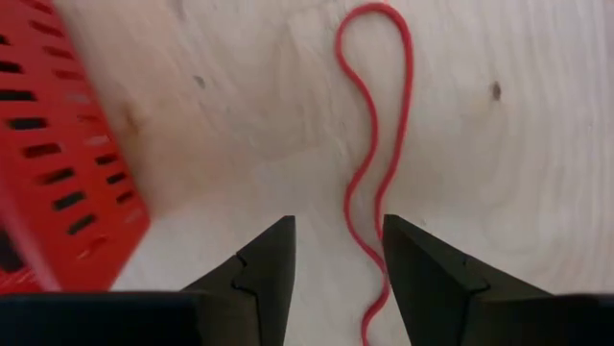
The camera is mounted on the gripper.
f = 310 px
Where do I need to move, side to side and up and down, to be pointing at the red basket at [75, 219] (cm)? left by 7.5 cm, then up by 1.4 cm
